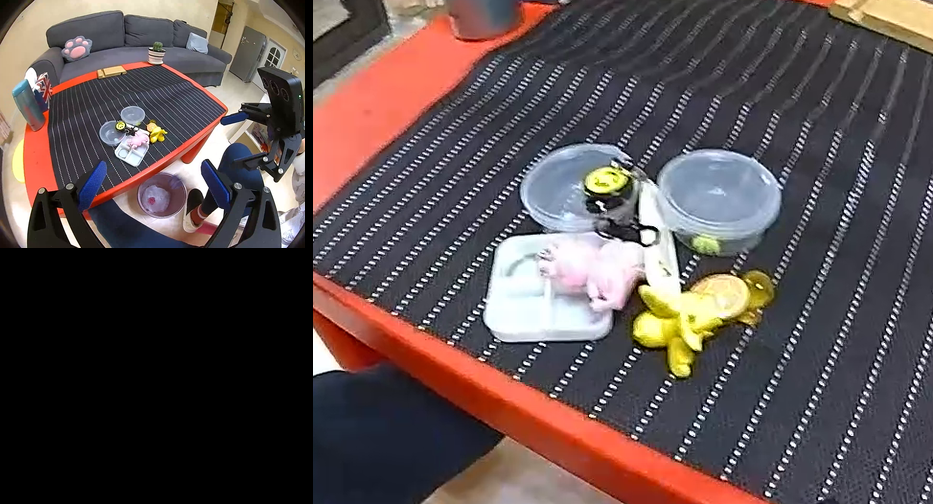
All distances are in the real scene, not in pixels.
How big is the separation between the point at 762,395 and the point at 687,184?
0.384 ft

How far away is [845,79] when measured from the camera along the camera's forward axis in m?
0.40

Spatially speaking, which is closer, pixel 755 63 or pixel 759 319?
pixel 759 319

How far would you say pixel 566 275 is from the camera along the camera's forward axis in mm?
259

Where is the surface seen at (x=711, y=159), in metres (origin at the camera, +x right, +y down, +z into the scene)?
(0.048, -0.050, 0.311)

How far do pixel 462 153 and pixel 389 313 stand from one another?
0.427 ft

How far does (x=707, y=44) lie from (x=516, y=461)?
22.02 inches

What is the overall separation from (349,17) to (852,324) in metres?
1.69

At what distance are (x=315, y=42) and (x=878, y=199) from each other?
1.61m

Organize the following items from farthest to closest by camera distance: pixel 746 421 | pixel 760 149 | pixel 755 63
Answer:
1. pixel 755 63
2. pixel 760 149
3. pixel 746 421

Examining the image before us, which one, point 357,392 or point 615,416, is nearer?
point 615,416

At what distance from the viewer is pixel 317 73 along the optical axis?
145.9 centimetres

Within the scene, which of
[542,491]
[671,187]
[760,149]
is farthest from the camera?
[542,491]

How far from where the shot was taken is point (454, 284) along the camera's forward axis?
296mm

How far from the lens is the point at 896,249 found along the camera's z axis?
0.942ft

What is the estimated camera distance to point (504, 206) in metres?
0.33

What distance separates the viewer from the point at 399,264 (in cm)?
31.1

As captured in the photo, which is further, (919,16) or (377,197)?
(919,16)

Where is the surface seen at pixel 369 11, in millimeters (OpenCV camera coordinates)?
(-716, -742, 1535)

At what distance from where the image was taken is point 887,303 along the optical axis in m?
0.27

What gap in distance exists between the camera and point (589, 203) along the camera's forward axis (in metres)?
0.28

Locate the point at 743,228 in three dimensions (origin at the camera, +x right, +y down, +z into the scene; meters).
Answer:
(0.056, -0.012, 0.273)

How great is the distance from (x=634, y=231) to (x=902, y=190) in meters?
0.16
